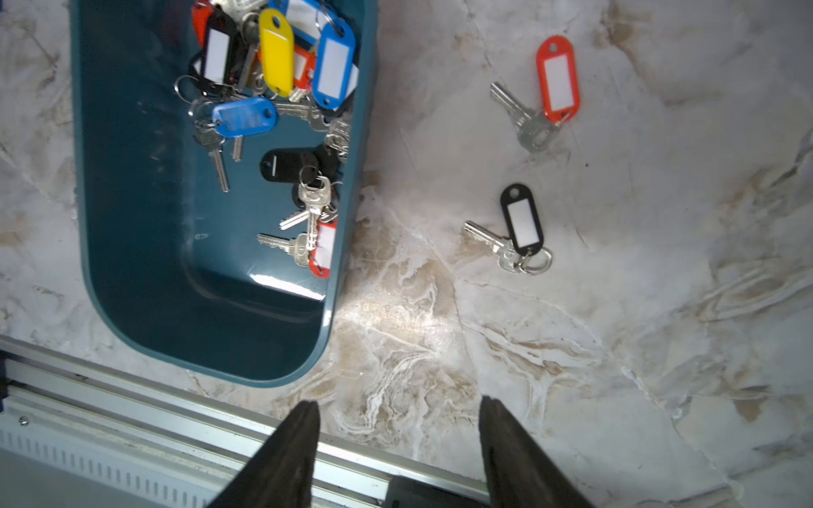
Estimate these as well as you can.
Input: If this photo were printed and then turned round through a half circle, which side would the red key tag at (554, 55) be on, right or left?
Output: left
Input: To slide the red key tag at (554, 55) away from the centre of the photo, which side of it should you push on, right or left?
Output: left
